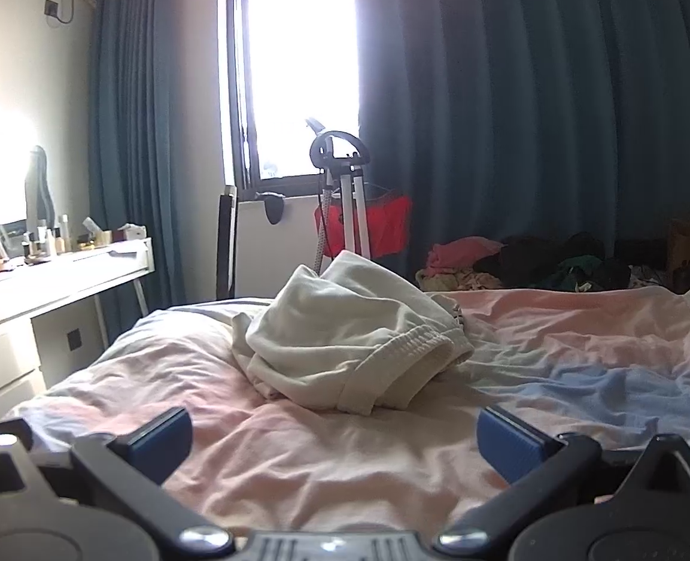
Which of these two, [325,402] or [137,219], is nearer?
[325,402]

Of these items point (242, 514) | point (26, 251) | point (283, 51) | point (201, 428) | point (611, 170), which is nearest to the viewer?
point (242, 514)

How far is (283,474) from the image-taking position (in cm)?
34.1

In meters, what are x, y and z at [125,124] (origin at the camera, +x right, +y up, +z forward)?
(-1.095, 0.800, 1.959)

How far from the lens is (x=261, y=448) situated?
392 millimetres

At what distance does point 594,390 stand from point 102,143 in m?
2.305

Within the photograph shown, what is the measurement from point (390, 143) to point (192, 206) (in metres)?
1.009

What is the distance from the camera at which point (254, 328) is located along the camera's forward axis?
627mm

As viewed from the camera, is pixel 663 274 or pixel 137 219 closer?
pixel 663 274

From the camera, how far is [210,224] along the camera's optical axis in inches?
83.26

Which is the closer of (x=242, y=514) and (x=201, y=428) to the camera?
(x=242, y=514)

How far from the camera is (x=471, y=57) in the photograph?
1.694 m

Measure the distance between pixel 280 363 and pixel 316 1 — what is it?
200.9 centimetres

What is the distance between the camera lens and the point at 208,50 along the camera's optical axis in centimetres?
194.2

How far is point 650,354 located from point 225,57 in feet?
7.055

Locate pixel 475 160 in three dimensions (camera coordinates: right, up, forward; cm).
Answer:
(54.9, 51.0, 178.3)

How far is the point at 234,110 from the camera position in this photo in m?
2.057

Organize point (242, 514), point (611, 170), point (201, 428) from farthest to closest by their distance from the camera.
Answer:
point (611, 170) → point (201, 428) → point (242, 514)

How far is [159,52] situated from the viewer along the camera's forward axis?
1.881 m

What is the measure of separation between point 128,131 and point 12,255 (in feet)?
2.831

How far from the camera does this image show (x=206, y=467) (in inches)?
14.59

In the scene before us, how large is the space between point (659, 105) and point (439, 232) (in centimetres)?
127.6

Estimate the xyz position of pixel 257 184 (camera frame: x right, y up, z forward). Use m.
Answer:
(-0.428, 0.475, 2.137)
